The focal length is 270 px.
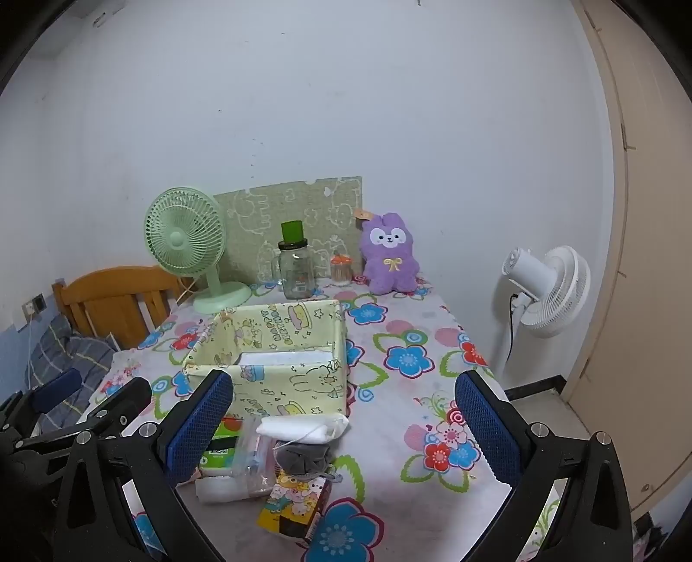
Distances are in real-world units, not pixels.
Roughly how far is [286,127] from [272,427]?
2.311 feet

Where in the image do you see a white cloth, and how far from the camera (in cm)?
(303, 426), 22.7 cm

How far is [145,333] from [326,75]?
1105mm

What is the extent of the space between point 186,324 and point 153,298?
1.162ft

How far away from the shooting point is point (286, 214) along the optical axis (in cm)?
71.5

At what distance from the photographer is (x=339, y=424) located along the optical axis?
26.0 centimetres

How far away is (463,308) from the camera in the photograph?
844 mm

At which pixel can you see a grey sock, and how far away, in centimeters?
(303, 461), 21.8 centimeters

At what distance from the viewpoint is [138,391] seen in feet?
0.374

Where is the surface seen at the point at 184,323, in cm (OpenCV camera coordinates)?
(-40.3, 6.8, 58.5)

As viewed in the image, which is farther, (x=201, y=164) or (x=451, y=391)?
(x=201, y=164)

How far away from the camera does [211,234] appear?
521 mm

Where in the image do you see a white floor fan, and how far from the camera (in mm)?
[549,289], 587 mm

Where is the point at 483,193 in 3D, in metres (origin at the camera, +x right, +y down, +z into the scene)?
(0.424, -0.313, 0.686)

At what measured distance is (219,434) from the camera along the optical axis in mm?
268

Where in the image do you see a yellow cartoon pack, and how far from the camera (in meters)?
(294, 504), 0.191 meters

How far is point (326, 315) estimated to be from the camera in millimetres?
413

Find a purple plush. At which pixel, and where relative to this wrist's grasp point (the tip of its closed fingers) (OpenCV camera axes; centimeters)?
[389, 254], offset (11.0, -13.6, 50.6)

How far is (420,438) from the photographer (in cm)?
27.5

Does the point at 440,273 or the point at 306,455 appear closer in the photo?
the point at 306,455

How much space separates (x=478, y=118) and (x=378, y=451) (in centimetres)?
85.7

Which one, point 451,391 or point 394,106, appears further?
point 394,106
